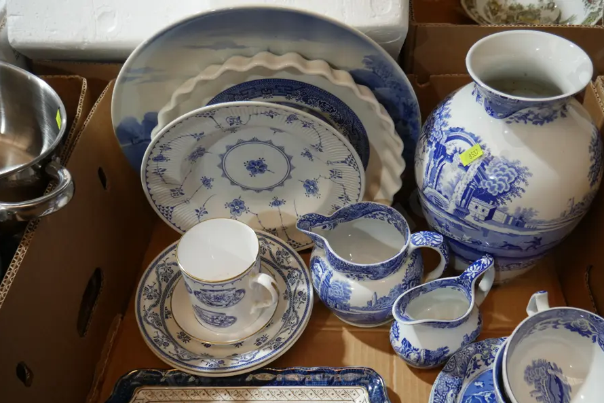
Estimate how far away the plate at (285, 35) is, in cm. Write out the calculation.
Opposite edges: (110, 107), (417, 97)
Physical size ≈ 31.4 cm
Apparent size = √((417 - 110)² + (107 - 97)²) = 307 px
Focal length ≈ 560 px
Depth = focal length × physical size / apparent size = 560 × 31.4 / 307 = 57.3 cm
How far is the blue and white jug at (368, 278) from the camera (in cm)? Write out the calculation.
Opposite edges: (309, 262), (448, 262)
Physical size ≈ 14.5 cm
Apparent size = 448 - 309 = 139 px
Depth = focal length × physical size / apparent size = 560 × 14.5 / 139 = 58.4 cm
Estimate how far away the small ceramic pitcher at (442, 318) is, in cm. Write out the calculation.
Opposite edges: (390, 329), (493, 282)
Physical size ≈ 11.7 cm
Apparent size = √((493 - 390)² + (329 - 282)²) = 113 px
Depth = focal length × physical size / apparent size = 560 × 11.7 / 113 = 58.0 cm
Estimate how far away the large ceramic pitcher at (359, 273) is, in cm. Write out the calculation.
Opposite edges: (309, 260), (449, 260)
Physical size ≈ 14.6 cm
Apparent size = 449 - 309 = 140 px
Depth = focal length × physical size / apparent size = 560 × 14.6 / 140 = 58.4 cm
